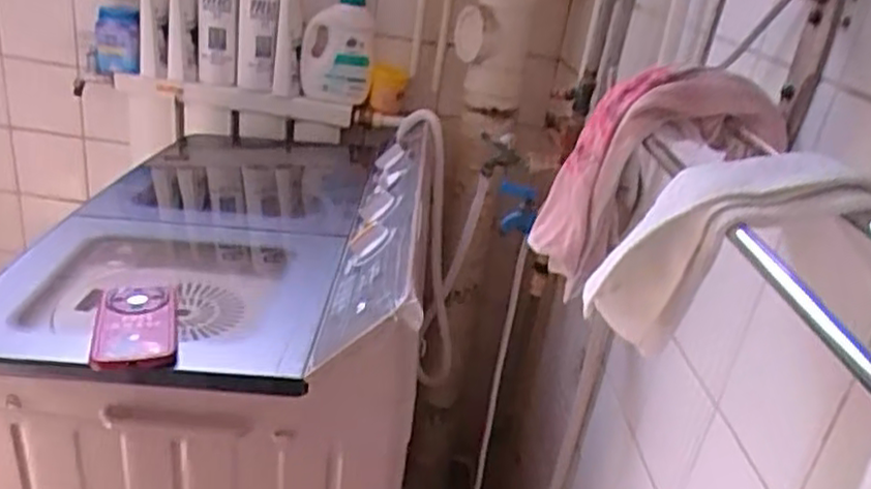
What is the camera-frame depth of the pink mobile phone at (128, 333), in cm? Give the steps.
Opposite edges: (92, 329), (177, 328)
Real size parallel to the image plane ~ 9.3 cm
Apparent size = sqrt((177 - 92)**2 + (329 - 328)**2) = 85 px
Focal length ~ 740 px
Distance from the camera = focal length * real size / apparent size = 740 * 9.3 / 85 = 81.0 cm
